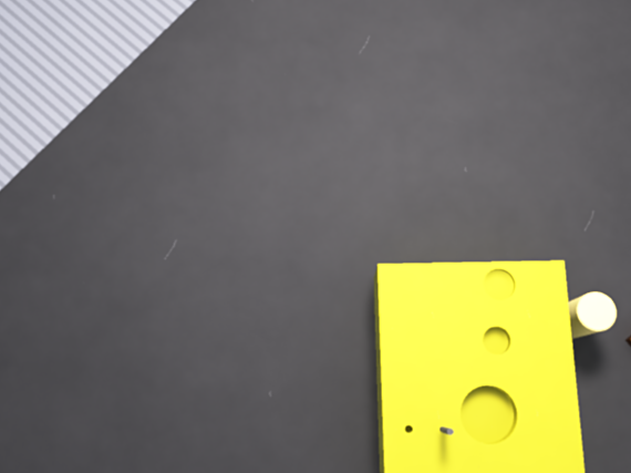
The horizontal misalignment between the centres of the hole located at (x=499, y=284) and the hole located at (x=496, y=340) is 47 mm.
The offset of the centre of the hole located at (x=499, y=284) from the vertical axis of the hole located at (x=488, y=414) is 107 mm.
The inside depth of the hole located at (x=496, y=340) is 10 mm.
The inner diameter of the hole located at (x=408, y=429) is 7 mm.
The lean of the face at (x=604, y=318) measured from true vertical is 90°.
